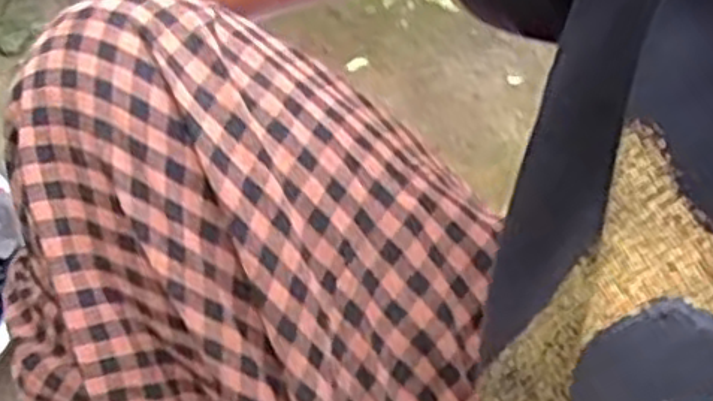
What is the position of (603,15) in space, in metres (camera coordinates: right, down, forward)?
(0.074, -0.057, 0.296)

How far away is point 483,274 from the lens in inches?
16.35

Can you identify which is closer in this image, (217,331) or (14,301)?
(217,331)

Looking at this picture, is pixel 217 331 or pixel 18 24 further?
pixel 18 24

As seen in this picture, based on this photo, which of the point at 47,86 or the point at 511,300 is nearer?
the point at 511,300

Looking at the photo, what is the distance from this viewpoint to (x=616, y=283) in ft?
0.774

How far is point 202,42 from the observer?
382 mm

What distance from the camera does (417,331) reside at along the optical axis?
1.319 feet

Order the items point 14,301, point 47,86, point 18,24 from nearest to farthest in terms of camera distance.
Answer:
point 47,86
point 14,301
point 18,24

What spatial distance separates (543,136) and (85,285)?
0.665 feet

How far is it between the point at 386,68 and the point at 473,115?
0.141 metres

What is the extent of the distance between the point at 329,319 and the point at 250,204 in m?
0.061

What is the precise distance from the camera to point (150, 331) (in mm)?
410

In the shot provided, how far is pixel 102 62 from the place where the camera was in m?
0.370

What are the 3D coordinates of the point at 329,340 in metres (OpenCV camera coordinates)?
(-0.013, 0.059, 0.386)

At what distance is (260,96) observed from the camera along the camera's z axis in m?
0.388

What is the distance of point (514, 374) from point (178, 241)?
0.490 feet

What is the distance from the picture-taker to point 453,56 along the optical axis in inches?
52.51

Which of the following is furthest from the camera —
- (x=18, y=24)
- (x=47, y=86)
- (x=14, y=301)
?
(x=18, y=24)

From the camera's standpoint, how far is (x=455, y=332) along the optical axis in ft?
1.323

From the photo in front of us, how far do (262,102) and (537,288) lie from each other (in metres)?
0.148

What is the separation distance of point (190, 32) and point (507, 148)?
2.770 feet

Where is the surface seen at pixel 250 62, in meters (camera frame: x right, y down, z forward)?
(-0.048, -0.061, 0.397)
